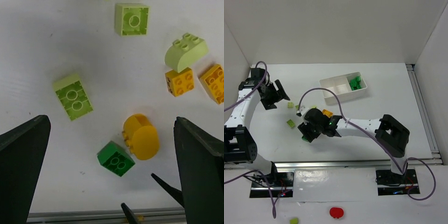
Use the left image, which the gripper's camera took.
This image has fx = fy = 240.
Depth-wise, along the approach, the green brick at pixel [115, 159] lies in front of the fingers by 7 centimeters.
